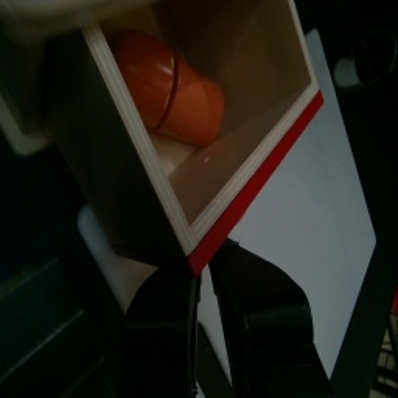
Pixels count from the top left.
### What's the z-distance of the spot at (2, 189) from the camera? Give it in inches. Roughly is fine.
~5in.

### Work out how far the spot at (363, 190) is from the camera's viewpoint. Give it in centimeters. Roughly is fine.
~37cm.

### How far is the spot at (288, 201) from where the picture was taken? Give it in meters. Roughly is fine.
~0.27m.

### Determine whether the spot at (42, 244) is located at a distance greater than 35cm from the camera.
No.

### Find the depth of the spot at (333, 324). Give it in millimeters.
~303mm.

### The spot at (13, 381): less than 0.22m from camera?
Yes.

